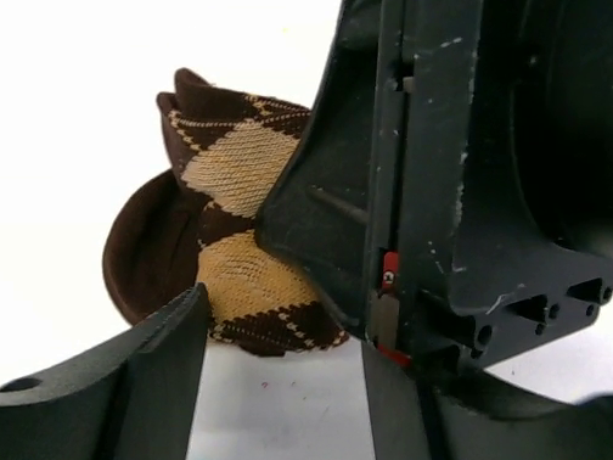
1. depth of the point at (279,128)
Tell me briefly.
Estimated at 5.7 in.
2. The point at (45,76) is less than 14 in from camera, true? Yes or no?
yes
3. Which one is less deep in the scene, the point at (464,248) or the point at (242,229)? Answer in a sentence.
The point at (464,248) is in front.
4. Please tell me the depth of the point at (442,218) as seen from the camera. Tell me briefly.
2.8 in.
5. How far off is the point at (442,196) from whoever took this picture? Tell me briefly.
Estimated at 2.7 in.
